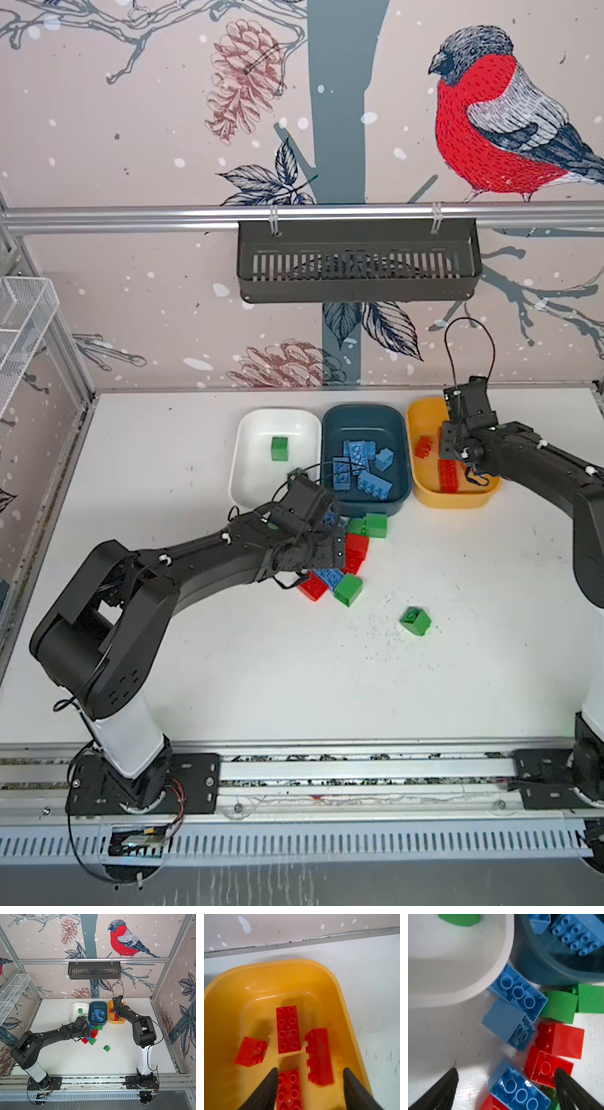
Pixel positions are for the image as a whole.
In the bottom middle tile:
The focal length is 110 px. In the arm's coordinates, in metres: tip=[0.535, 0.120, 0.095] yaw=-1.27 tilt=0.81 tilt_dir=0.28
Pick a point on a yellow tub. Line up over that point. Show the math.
Yellow tub: pixel (225, 1008)
Where the gripper would land: (308, 1065)
Offset right in the picture ≈ -0.111 m
Offset up in the picture ≈ 0.068 m
Picture right, in the arm's axes = (cos(yaw), sin(yaw)) = (cos(-1.27), sin(-1.27)) = (0.296, -0.955)
Picture up, in the arm's axes = (-sin(yaw), cos(yaw)) = (0.955, 0.296)
Move = offset right × picture right + offset up × picture up = -0.111 × (0.296, -0.955) + 0.068 × (0.955, 0.296) = (0.032, 0.126) m
Target = tip + move = (0.535, 0.120) + (0.032, 0.126) = (0.567, 0.246) m
Distance to move = √(0.032² + 0.126²) = 0.130 m
Lined up before moving (within 0.02 m)? 0.130 ≥ 0.02, so no
